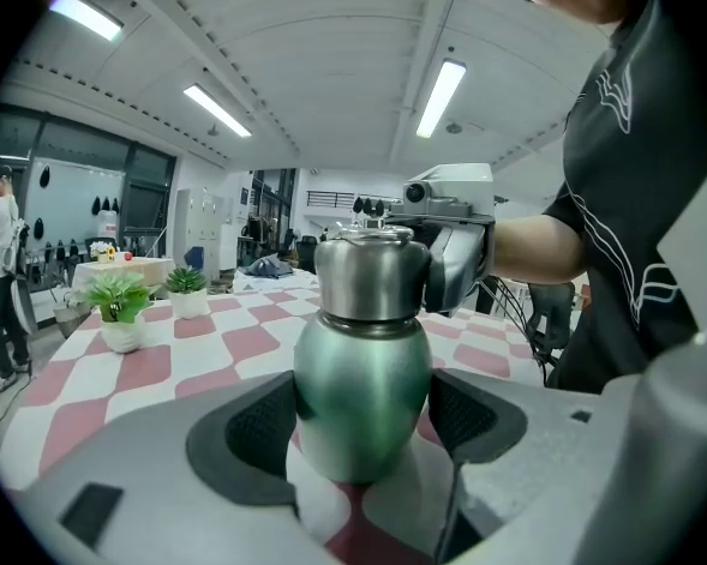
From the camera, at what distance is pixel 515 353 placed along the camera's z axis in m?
0.233

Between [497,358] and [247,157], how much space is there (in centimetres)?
508.6

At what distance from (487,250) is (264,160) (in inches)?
182.59

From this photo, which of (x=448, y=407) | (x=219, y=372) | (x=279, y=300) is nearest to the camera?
(x=448, y=407)

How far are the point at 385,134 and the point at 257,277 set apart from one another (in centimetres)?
290.0

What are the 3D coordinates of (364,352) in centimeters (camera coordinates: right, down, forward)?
(0.4, 2.5, 6.3)

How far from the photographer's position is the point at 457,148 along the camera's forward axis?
7.792ft

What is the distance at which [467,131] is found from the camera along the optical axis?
188.9 centimetres

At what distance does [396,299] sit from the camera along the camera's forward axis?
65 millimetres

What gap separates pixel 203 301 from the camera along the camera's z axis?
0.271 m

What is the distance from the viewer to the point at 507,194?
119.72 inches

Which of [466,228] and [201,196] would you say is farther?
[201,196]

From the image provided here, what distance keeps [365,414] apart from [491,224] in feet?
0.514

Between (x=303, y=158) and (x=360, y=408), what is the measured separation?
4300 millimetres

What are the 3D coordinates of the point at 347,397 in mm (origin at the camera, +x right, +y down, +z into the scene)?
(-3, 44, 62)

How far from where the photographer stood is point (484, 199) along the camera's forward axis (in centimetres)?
12.6

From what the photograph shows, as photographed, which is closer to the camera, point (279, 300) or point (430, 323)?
point (430, 323)

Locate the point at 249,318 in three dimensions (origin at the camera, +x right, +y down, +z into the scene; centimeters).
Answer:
(-18.5, 6.3, 29.3)

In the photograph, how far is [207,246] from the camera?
297.6 centimetres

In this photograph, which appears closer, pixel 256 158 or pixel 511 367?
pixel 511 367

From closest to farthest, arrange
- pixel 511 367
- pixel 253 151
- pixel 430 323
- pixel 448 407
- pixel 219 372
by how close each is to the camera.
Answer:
pixel 448 407
pixel 219 372
pixel 511 367
pixel 430 323
pixel 253 151

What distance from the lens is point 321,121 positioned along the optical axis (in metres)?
2.238

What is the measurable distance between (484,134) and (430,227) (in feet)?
10.701
